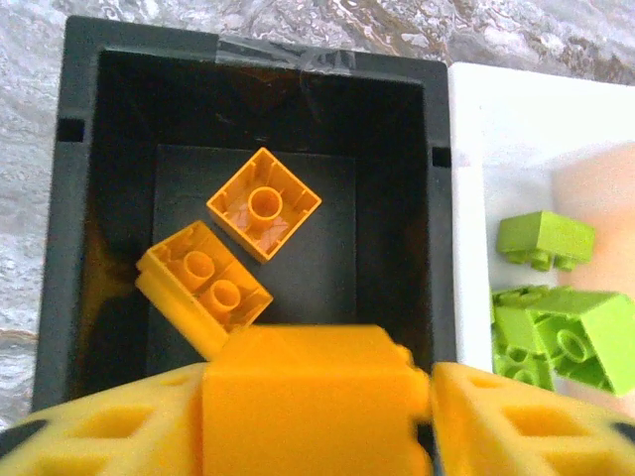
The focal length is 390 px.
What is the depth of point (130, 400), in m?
0.07
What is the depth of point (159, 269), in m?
0.15
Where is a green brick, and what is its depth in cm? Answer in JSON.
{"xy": [543, 238], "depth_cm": 18.6}
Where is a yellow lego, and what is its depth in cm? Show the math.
Pixel: (263, 203)
Edge pixels: (232, 177), (293, 233)
Span in the image = sqrt((293 - 232)^2 + (233 - 177)^2) = 83 px
Real span ≈ 3.2 cm
Distance from the camera = focal length * real span / span in the image = 390 * 3.2 / 83 = 15.0 cm
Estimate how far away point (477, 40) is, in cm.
23.2
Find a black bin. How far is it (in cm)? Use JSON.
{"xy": [166, 109], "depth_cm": 14.5}
